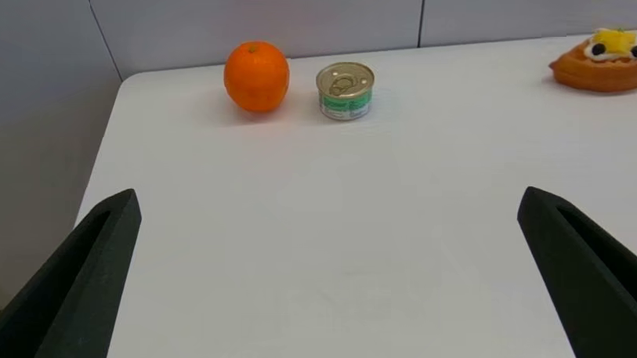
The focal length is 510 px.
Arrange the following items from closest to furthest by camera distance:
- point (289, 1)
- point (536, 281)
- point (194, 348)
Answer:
point (194, 348)
point (536, 281)
point (289, 1)

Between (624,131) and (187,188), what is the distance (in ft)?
1.523

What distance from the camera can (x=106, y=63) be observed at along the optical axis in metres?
0.678

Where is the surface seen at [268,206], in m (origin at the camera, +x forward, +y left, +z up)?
(0.505, 0.051, -0.028)

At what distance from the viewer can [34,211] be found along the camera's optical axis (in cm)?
87.8

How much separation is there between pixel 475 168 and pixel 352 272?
17.9 cm

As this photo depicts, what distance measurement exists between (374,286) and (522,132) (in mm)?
254

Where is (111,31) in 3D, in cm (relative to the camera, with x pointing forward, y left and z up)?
(64.9, 26.4, 18.6)

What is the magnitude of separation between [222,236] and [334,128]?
0.616ft

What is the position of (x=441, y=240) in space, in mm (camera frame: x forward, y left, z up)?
(463, -111, -57)

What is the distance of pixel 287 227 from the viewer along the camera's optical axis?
0.484 metres

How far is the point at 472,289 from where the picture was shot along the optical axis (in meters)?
0.426

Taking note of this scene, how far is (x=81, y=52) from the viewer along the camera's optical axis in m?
0.665

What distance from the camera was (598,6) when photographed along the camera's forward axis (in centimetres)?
65.9

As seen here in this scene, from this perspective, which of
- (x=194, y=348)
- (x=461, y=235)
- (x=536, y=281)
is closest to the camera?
(x=194, y=348)

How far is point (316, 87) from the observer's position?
63.7 centimetres

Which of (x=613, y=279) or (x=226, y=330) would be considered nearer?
(x=613, y=279)

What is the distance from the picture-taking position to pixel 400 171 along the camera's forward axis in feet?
1.731

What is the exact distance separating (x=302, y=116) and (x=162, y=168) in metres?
0.170

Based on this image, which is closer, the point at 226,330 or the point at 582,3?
the point at 226,330

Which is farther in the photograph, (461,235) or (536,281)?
(461,235)

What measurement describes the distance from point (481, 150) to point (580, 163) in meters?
0.096

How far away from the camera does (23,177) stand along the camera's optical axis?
0.816 metres
